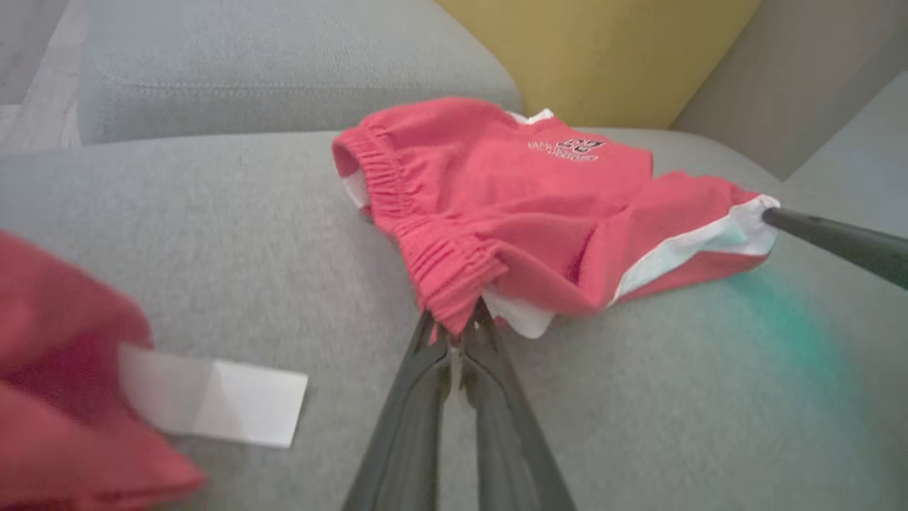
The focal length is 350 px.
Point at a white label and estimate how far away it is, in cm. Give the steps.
Location: (212, 400)
Opposite edges: (202, 436), (214, 360)
Span in the image = √((214 − 202)² + (436 − 360)²) = 77 px
Physical span ≈ 2.5 cm
Depth = focal length × physical span ÷ span in the image = 350 × 2.5 ÷ 77 = 11.4 cm
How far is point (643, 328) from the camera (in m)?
0.19
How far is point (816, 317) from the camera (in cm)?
24.7
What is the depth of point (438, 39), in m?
0.48
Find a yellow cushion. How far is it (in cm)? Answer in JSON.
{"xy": [603, 57], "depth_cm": 49.1}
